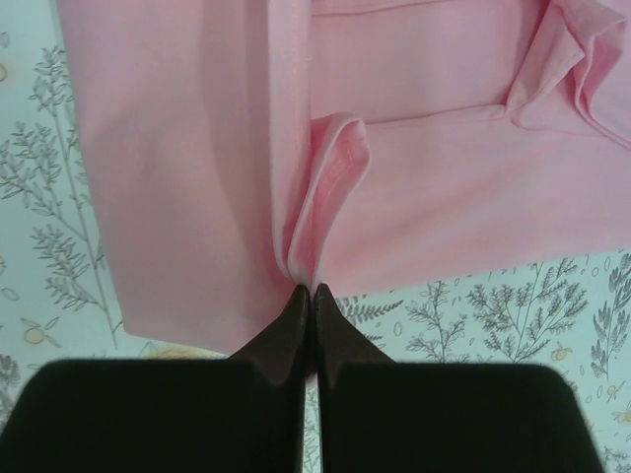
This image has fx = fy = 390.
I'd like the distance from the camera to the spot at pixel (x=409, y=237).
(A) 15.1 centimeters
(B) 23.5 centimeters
B
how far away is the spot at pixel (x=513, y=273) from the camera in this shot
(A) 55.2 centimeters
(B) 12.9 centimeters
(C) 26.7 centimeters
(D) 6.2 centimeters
C
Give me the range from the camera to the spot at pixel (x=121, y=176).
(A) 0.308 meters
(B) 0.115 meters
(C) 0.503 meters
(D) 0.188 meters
D
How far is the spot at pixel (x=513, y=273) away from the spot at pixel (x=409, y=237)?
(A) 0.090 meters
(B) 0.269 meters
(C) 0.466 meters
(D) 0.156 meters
A
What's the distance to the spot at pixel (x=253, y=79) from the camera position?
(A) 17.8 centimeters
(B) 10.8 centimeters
A
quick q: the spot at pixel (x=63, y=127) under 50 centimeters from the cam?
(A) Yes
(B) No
A
